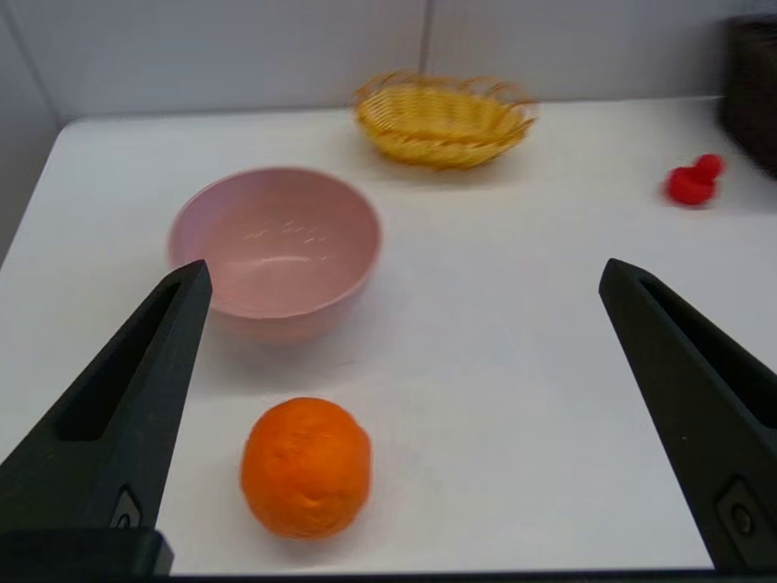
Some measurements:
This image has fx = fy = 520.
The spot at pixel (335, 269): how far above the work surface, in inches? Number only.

0.9

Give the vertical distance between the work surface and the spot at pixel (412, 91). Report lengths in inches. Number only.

1.7

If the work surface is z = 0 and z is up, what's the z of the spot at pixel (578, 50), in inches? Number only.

2.3

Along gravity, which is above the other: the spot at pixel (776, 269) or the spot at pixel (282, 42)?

spot at pixel (282, 42)

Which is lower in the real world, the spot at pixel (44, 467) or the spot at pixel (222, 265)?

spot at pixel (222, 265)

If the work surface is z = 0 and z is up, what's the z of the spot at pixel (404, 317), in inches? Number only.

0.0

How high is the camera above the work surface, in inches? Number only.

13.1

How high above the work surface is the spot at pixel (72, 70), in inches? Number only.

2.2

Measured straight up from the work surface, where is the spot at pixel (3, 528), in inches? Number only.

10.5

